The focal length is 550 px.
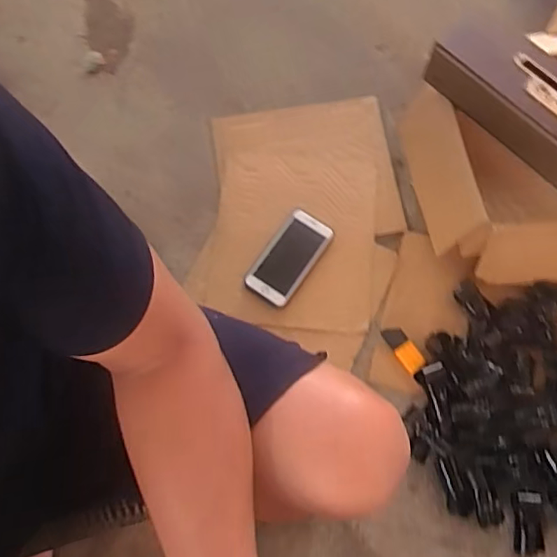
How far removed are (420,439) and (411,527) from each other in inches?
4.77

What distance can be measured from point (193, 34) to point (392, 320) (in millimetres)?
686

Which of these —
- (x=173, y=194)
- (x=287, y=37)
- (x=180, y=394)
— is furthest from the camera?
(x=287, y=37)

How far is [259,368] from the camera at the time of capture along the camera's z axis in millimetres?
475

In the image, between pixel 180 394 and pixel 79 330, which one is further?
pixel 180 394

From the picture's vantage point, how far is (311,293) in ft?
2.929

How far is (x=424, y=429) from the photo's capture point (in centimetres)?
79.7

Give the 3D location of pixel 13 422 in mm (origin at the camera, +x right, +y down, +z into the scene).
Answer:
(-240, 130, 511)

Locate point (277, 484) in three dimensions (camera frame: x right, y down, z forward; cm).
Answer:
(-0.1, 16.0, 43.6)

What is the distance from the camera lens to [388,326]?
85.3 cm

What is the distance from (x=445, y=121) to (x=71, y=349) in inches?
30.95

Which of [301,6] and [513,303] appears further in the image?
[301,6]

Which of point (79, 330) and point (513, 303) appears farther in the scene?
point (513, 303)

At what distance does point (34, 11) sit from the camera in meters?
1.139

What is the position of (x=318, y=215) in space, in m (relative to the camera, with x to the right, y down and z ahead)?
(0.067, -0.108, 0.934)

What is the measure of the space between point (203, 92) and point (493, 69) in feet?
1.731

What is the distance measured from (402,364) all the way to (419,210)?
26.6 centimetres

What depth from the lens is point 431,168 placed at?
947 mm

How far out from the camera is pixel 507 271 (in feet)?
2.755

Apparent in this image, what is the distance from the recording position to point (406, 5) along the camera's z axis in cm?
104.7

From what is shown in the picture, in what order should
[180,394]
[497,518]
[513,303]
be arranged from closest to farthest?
[180,394] → [497,518] → [513,303]

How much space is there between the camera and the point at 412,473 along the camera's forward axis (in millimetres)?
792

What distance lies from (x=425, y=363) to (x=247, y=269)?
12.47 inches
